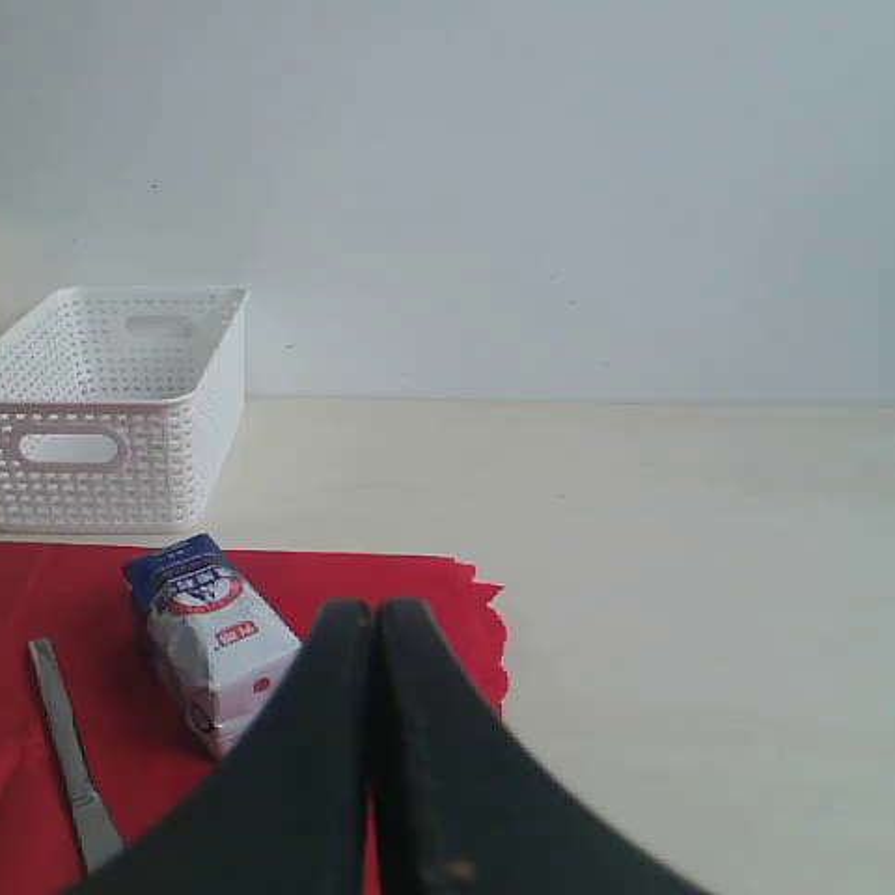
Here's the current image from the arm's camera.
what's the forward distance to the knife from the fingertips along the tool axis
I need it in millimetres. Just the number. 165
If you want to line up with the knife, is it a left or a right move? left
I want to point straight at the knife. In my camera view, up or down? down
